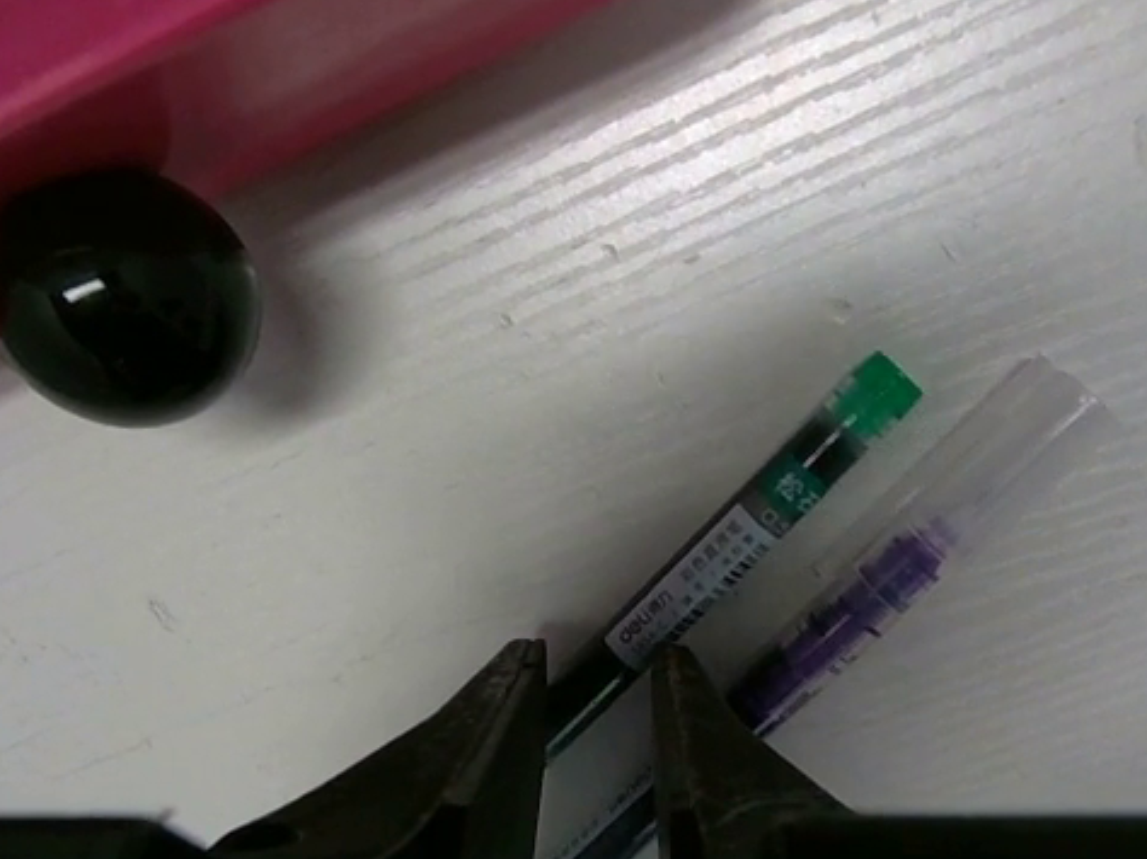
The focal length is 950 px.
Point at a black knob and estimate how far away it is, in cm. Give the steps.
Pixel: (114, 281)
Opposite edges: (103, 174), (139, 425)
Size in pixels = √((139 − 103)² + (425 − 174)²) = 254 px
True size ≈ 2.9 cm
Distance = focal length × true size / size in pixels = 950 × 2.9 / 254 = 10.8 cm
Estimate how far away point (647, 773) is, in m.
0.157
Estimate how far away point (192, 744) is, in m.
0.170
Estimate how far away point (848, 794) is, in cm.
15.6
